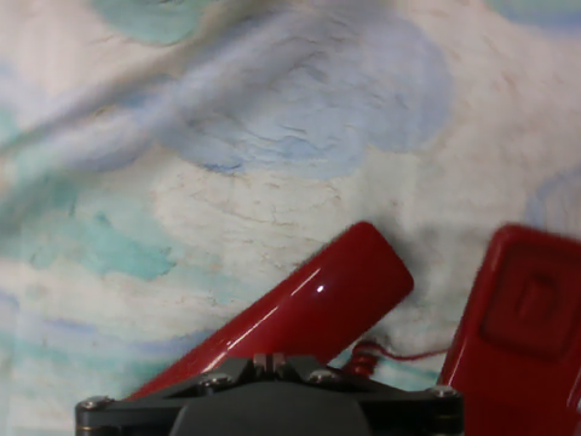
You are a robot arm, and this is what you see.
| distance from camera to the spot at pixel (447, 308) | 31.2 centimeters |
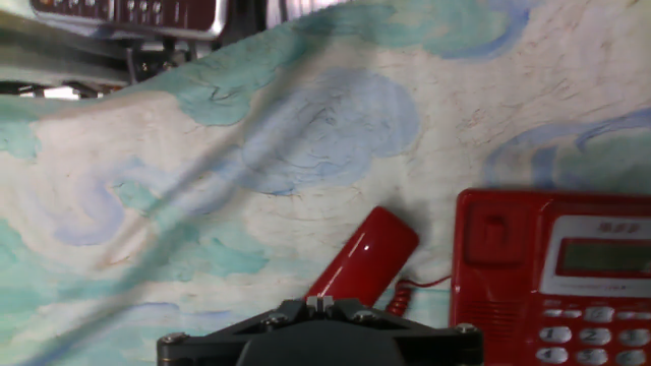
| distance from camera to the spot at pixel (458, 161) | 38.3 centimeters |
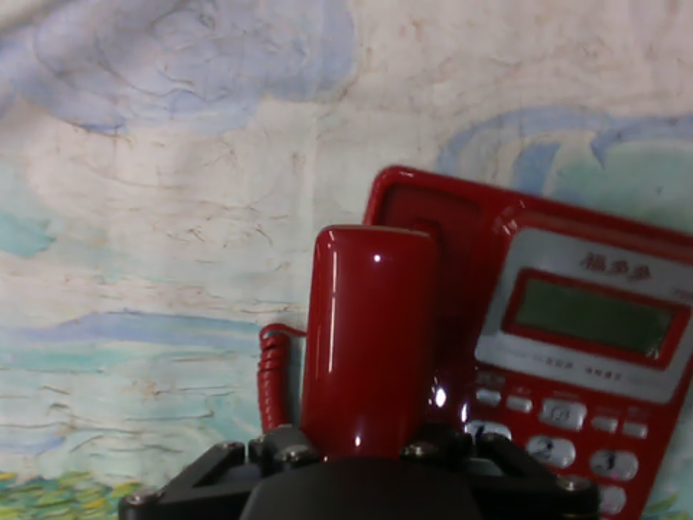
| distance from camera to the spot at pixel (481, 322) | 28.8 centimeters |
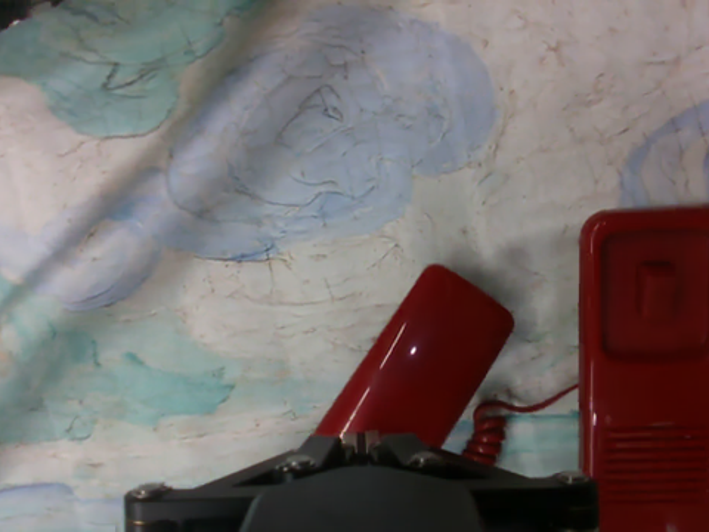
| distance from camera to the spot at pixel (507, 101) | 29.6 centimeters |
